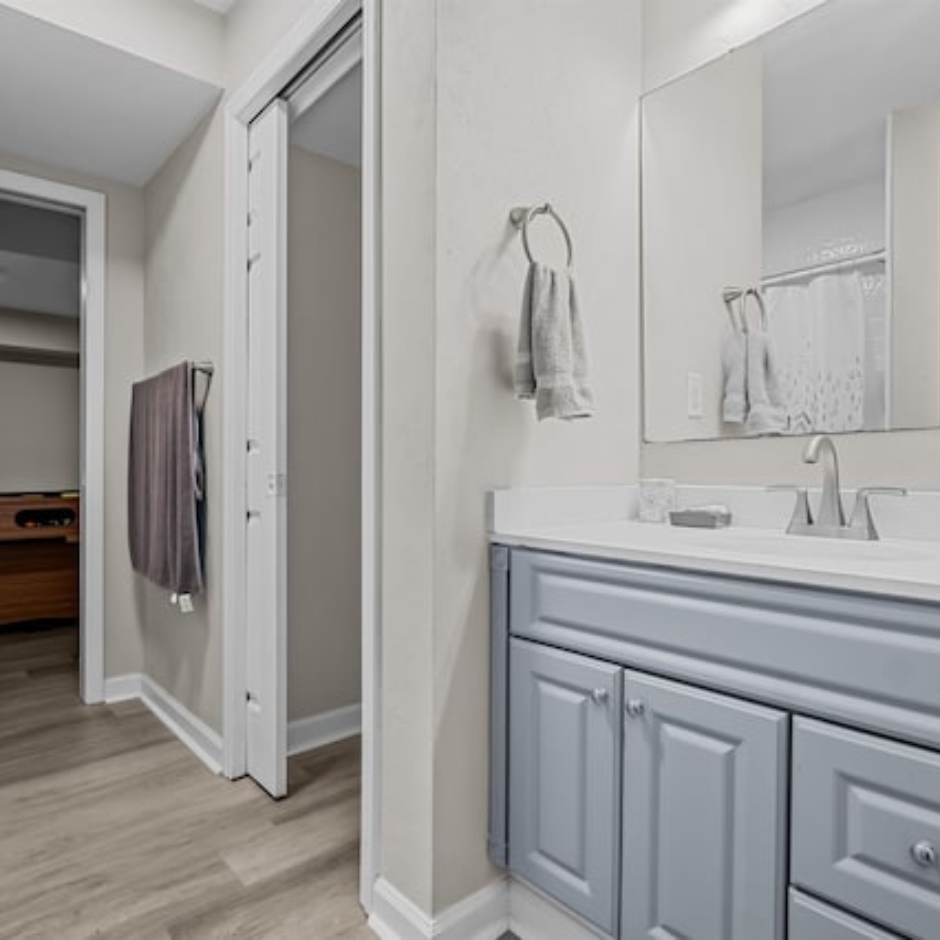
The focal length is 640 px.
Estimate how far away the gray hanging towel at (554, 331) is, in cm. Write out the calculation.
Endpoints: (546, 265), (545, 419)
Physical span ≈ 32.5 cm
Span in pixels = √((546 - 545)² + (419 - 265)²) = 154 px
Depth = focal length · physical span / span in pixels = 640 · 32.5 / 154 = 135.1 cm
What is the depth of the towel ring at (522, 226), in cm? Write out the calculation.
Endpoints: (538, 204), (569, 270)
Physical span ≈ 16.3 cm
Span in pixels = √((569 - 538)² + (270 - 204)²) = 73 px
Depth = focal length · physical span / span in pixels = 640 · 16.3 / 73 = 142.9 cm
